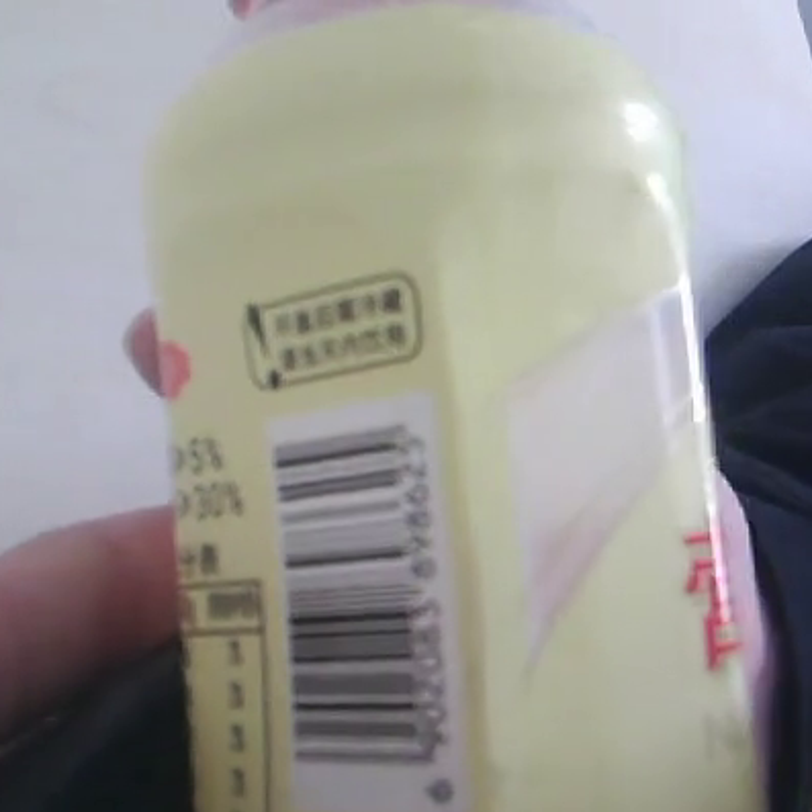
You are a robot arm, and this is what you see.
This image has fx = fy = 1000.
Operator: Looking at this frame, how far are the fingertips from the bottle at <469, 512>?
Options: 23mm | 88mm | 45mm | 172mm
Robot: 45mm
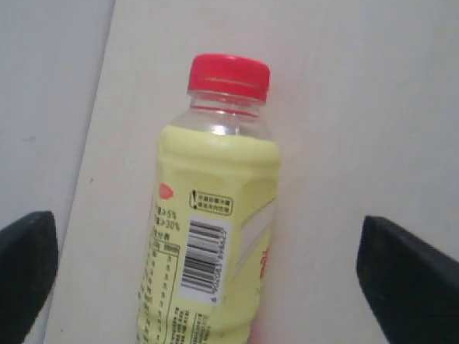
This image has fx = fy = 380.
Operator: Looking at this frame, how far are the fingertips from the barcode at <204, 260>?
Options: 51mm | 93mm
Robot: 51mm
